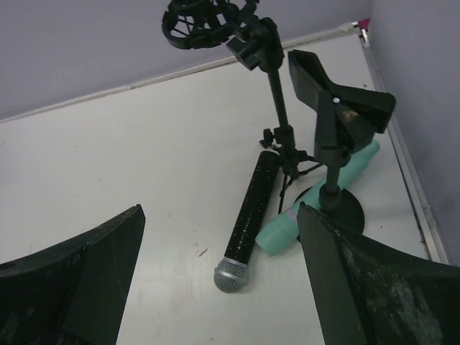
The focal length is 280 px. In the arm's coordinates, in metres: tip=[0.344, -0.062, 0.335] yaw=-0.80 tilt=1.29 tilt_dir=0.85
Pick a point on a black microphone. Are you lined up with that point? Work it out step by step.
Black microphone: at (231, 272)
Spot straight below the gripper: (283, 266)
Error right in the image ≈ -0.071 m
Error up in the image ≈ -0.010 m
Image right, in the arm's axes = (cos(yaw), sin(yaw)) = (cos(-0.80), sin(-0.80)) = (0.697, -0.717)
Image up, in the arm's axes = (-sin(yaw), cos(yaw)) = (0.717, 0.697)
Move = error right × image right + error up × image up = -0.071 × (0.697, -0.717) + (-0.010) × (0.717, 0.697) = (-0.057, 0.044) m
Goal = tip + move = (0.344, -0.062) + (-0.057, 0.044) = (0.287, -0.018) m
Distance to move = √((-0.057)² + 0.044²) = 0.072 m
Lined up (within 0.02 m)? 0.072 ≥ 0.02, so no
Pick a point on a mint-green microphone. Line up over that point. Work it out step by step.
Mint-green microphone: at (280, 233)
Spot straight below the gripper: (283, 266)
Error right in the image ≈ 0.004 m
Error up in the image ≈ 0.040 m
Image right, in the arm's axes = (cos(yaw), sin(yaw)) = (cos(-0.80), sin(-0.80)) = (0.697, -0.717)
Image up, in the arm's axes = (-sin(yaw), cos(yaw)) = (0.717, 0.697)
Move = error right × image right + error up × image up = 0.004 × (0.697, -0.717) + 0.040 × (0.717, 0.697) = (0.031, 0.025) m
Goal = tip + move = (0.344, -0.062) + (0.031, 0.025) = (0.375, -0.037) m
Distance to move = √(0.031² + 0.025²) = 0.040 m
Lined up before moving (within 0.02 m)? 0.040 ≥ 0.02, so no
